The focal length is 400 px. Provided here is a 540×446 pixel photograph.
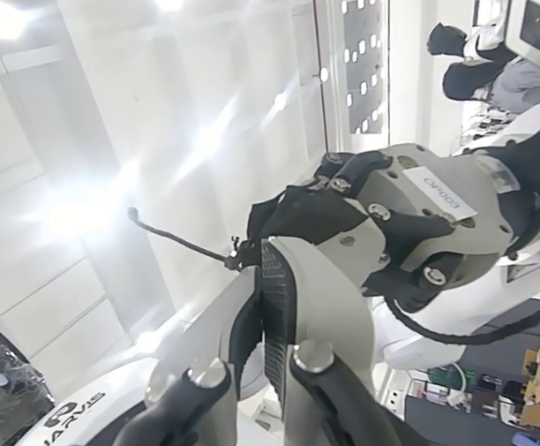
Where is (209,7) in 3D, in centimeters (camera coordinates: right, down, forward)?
(-75.0, -259.1, 507.6)

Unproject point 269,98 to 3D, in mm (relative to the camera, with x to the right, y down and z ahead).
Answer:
(-18, -1806, 6080)

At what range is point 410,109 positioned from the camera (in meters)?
6.593

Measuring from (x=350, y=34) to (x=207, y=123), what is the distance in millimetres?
3024

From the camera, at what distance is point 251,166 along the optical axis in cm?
612.0

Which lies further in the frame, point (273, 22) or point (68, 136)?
point (273, 22)

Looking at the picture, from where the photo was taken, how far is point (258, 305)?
0.109 metres

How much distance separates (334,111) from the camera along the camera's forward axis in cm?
705.5

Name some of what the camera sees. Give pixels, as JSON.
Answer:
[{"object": "black zip tie", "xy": [179, 235]}]

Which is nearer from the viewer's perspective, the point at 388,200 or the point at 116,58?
the point at 388,200

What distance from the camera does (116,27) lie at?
14.049 feet

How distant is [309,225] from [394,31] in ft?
23.106

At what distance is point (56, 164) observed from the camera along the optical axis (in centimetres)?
413.3

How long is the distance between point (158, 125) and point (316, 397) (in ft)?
16.645

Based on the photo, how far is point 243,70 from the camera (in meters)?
5.641

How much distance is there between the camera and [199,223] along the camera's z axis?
5.543m

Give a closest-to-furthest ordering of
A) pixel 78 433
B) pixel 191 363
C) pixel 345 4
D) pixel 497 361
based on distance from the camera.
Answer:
pixel 191 363 < pixel 78 433 < pixel 497 361 < pixel 345 4

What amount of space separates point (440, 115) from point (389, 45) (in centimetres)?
133.9
